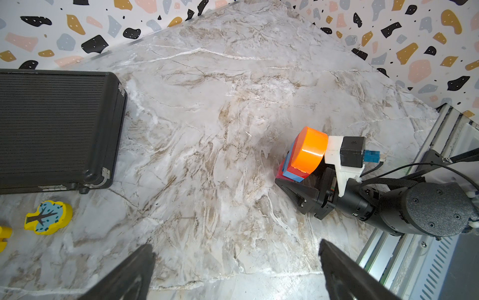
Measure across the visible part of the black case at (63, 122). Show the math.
Physical span ≈ 20.7 cm
Edges: (63, 71), (63, 190)
Span in pixels = 190 - 71 = 119 px
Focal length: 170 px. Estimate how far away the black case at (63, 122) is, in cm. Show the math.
Depth = focal length * physical span / span in pixels = 170 * 20.7 / 119 = 29.6 cm
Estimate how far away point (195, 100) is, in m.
0.409
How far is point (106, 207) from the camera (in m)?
0.294
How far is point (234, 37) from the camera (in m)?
0.524
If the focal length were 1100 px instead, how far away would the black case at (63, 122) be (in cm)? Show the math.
Depth = focal length * physical span / span in pixels = 1100 * 20.7 / 119 = 191.3 cm
